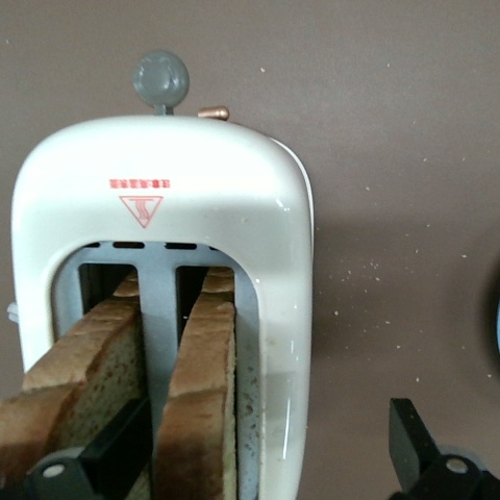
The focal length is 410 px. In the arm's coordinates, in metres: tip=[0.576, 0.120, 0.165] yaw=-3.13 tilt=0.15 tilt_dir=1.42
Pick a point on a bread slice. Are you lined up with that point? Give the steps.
Bread slice: pixel (195, 463)
Spot straight below the gripper: (273, 391)
Error right in the picture ≈ -0.017 m
Error up in the picture ≈ 0.016 m (measured parallel to the ground, though from here the point appears below the landing spot)
Picture right, in the arm's axes = (cos(yaw), sin(yaw)) = (cos(-3.13), sin(-3.13)) = (-1.000, -0.012)
Picture up, in the arm's axes = (-sin(yaw), cos(yaw)) = (0.012, -1.000)
Move = error right × picture right + error up × picture up = -0.017 × (-1.000, -0.012) + 0.016 × (0.012, -1.000) = (0.017, -0.016) m
Target = tip + move = (0.576, 0.120) + (0.017, -0.016) = (0.593, 0.104) m
Distance to move = √(0.017² + (-0.016)²) = 0.023 m
Lined up (within 0.02 m)? 0.023 ≥ 0.02, so no
